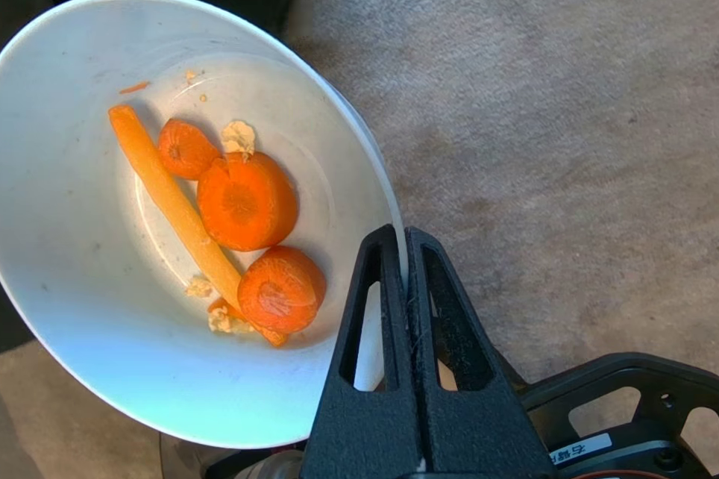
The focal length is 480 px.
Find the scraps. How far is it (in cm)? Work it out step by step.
Location: (241, 205)
Edge pixels: (236, 152), (258, 249)
Size in the image = sqrt((258 - 236)**2 + (249 - 152)**2) = 99 px
True size ~ 3.0 cm
Distance = focal length * true size / size in the image = 480 * 3.0 / 99 = 14.5 cm
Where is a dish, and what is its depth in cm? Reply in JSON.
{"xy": [68, 287], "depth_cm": 14.8}
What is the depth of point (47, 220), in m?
0.143
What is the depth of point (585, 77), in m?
0.636
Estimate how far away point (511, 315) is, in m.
0.758
